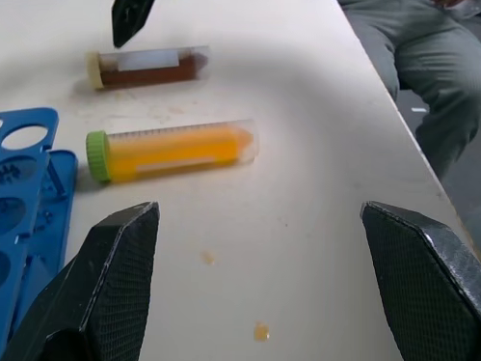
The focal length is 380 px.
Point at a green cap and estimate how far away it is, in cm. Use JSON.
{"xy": [97, 146], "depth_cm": 24.7}
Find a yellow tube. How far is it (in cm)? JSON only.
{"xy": [127, 156], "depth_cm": 25.4}
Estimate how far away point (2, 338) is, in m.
0.14
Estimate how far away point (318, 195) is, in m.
0.24
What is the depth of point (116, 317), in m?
0.07
